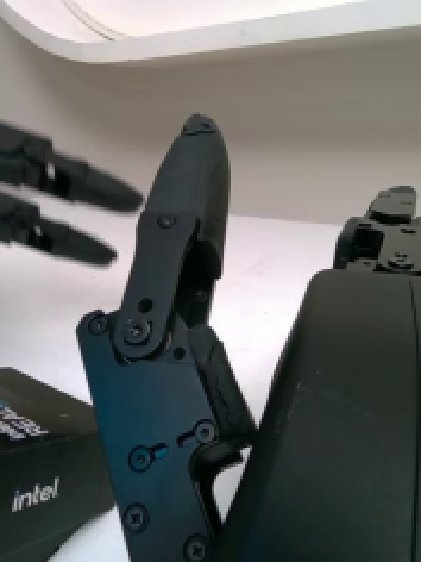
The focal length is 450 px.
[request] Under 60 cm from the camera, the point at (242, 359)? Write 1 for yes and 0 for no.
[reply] 1
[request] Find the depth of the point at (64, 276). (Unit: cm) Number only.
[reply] 49.4
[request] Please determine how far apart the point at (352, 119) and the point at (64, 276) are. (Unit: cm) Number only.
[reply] 46.1
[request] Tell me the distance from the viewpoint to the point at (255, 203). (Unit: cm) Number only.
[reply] 75.6
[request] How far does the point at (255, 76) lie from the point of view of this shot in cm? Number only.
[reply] 70.0
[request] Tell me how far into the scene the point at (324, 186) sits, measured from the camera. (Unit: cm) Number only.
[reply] 69.9
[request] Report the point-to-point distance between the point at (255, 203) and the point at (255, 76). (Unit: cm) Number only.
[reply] 19.4
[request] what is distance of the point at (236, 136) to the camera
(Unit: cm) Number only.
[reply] 74.3
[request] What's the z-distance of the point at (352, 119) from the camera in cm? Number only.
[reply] 65.4
